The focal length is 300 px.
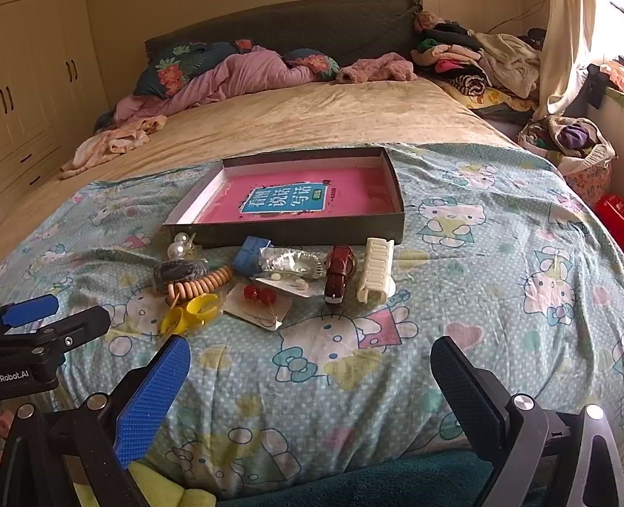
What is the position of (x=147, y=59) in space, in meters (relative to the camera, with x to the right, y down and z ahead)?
(-1.467, -1.745, 1.926)

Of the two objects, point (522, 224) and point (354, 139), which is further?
point (354, 139)

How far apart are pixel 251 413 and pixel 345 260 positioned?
6.05 inches

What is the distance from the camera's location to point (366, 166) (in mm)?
500

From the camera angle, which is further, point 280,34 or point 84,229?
point 280,34

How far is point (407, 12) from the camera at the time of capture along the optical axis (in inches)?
58.51

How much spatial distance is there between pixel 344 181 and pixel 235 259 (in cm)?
22.7

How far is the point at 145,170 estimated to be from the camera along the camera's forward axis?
2.224 ft

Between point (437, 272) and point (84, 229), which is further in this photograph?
point (84, 229)

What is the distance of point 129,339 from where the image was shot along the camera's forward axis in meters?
0.265

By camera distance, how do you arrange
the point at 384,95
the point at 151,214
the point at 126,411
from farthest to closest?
the point at 384,95
the point at 151,214
the point at 126,411

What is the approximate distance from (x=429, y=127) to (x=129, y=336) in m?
0.791

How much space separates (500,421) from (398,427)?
15.4cm

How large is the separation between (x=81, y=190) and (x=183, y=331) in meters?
0.667

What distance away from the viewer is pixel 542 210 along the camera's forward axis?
339 mm

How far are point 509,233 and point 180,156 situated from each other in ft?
2.465

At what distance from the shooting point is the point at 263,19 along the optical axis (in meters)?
1.629

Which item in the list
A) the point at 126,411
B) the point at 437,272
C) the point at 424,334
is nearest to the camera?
the point at 126,411

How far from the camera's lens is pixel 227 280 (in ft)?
1.039

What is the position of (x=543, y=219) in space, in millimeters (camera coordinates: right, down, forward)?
(337, -51, 333)

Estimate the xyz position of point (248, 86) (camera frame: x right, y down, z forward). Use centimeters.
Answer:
(-34.4, -90.8, 140.6)

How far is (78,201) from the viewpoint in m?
0.590

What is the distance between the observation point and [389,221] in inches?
12.42
